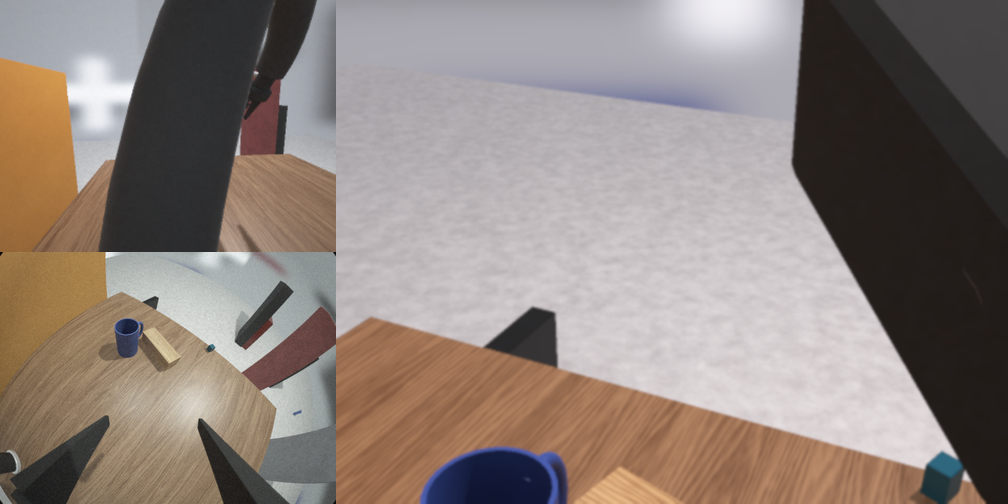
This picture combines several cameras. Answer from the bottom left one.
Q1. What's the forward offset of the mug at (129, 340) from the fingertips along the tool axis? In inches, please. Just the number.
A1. 10.0

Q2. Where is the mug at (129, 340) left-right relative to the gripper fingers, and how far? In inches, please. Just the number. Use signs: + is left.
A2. +3.5

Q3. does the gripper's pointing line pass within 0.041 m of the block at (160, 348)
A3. No.

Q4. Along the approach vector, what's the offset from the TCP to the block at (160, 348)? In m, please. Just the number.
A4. 0.313

